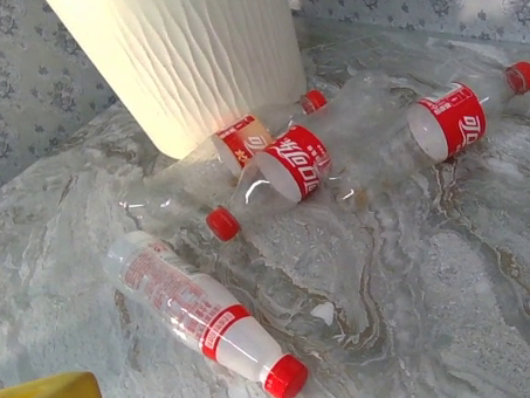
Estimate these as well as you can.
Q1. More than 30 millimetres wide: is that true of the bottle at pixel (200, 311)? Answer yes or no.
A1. Yes.

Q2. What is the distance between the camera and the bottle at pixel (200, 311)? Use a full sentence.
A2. The bottle at pixel (200, 311) is at a depth of 0.344 metres.

